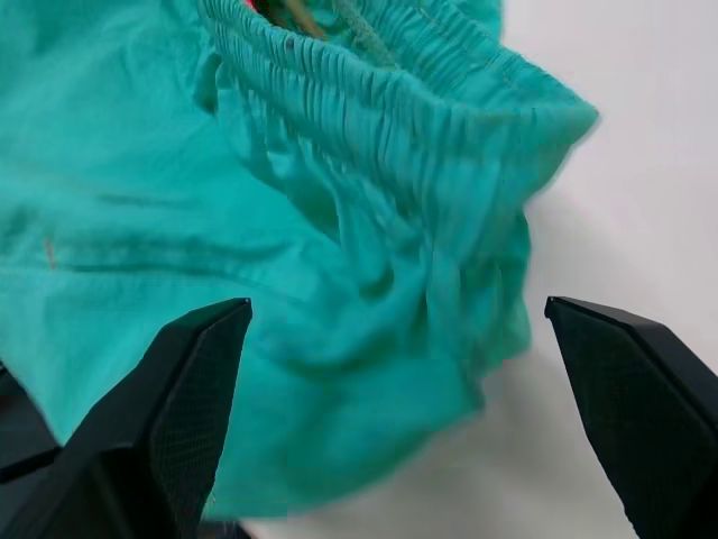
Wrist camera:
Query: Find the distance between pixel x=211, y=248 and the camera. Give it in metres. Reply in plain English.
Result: Looks like 0.143 meters.
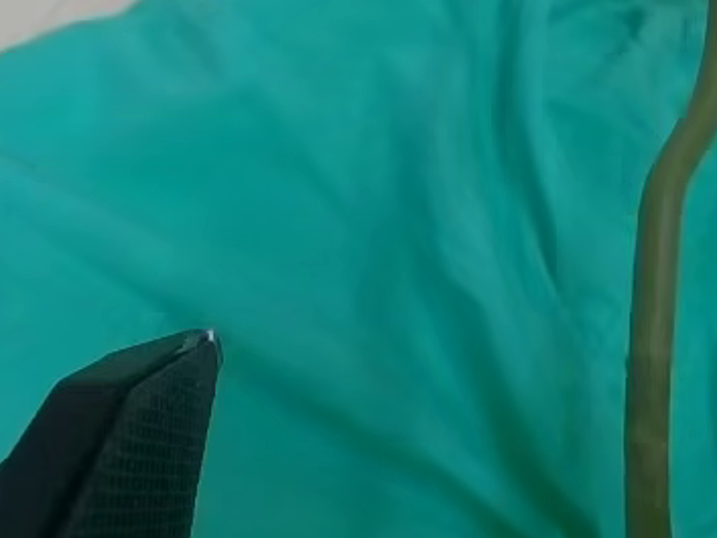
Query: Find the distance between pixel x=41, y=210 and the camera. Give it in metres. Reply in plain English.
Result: Looks like 0.209 meters.
